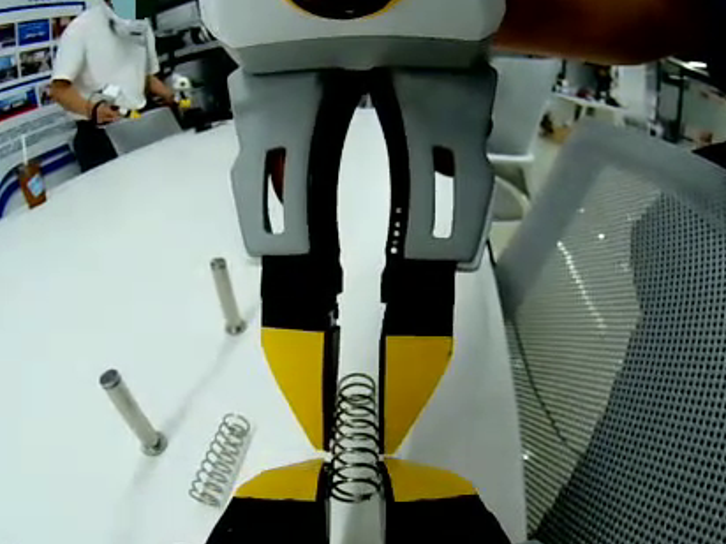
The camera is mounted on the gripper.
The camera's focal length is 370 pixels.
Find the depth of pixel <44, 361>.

22.5 cm

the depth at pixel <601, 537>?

12.2 cm

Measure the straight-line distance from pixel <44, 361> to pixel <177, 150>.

92.8 cm

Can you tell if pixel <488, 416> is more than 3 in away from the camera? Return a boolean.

True

